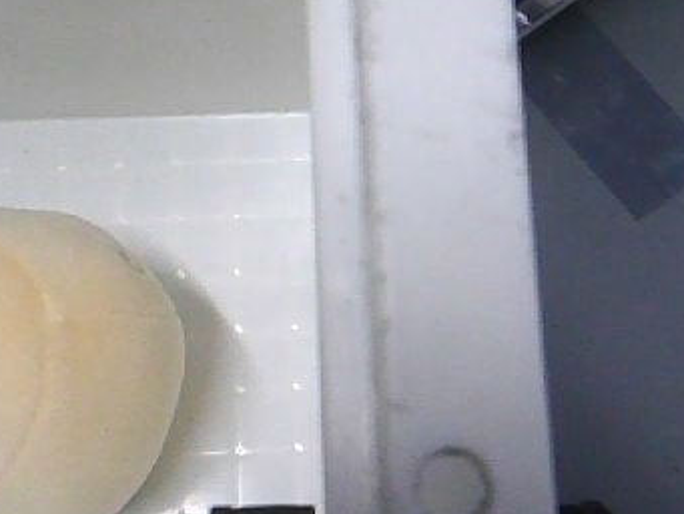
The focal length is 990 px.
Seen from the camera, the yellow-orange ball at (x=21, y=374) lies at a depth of 239 mm.
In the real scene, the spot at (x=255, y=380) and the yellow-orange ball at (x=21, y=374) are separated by 78 mm, point to point.
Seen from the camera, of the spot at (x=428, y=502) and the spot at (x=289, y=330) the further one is the spot at (x=289, y=330).
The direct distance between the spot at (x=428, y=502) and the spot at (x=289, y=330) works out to 228 mm.
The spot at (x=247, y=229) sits 311 mm from the camera.
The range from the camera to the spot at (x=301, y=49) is 287 mm.
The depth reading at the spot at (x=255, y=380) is 299 mm.
